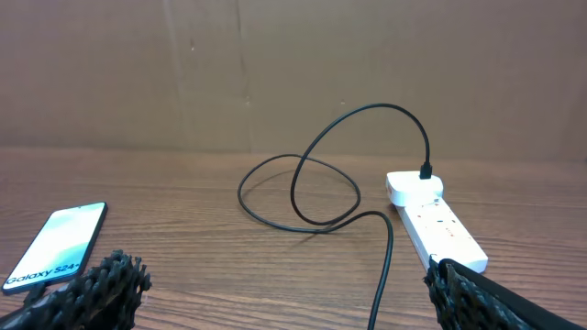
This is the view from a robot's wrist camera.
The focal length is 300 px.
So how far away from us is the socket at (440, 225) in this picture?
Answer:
0.366 m.
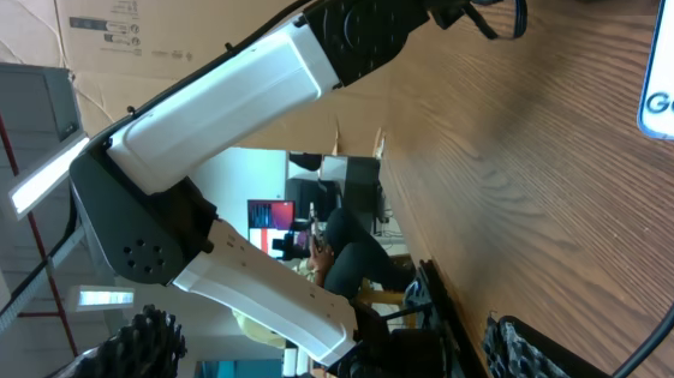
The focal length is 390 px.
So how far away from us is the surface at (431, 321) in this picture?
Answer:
0.503 m.
